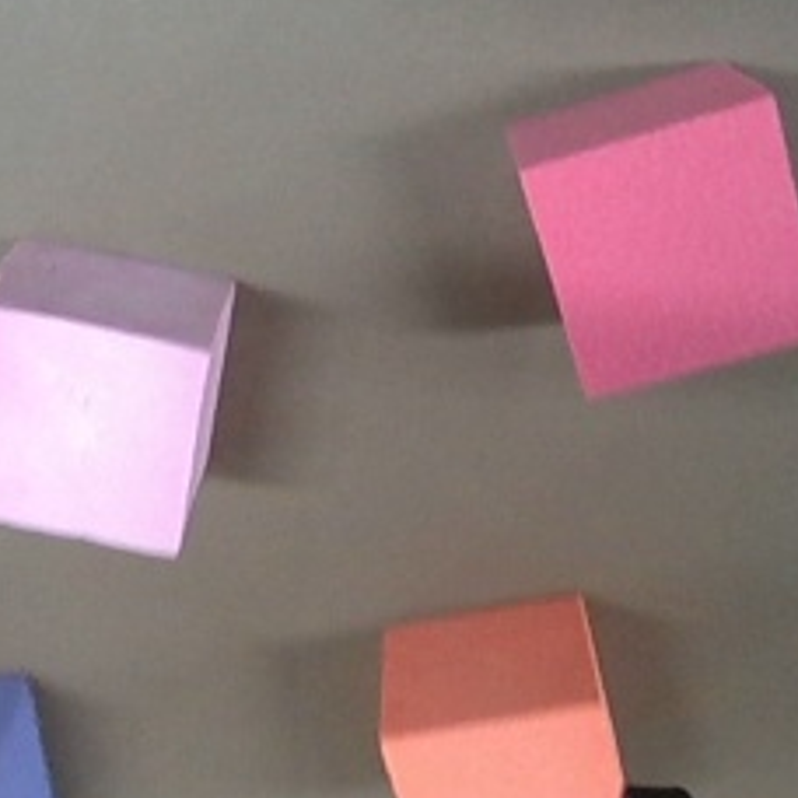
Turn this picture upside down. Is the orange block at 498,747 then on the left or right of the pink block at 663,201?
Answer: Right.
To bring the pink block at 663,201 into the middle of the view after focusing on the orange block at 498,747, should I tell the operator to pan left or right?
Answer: Right.
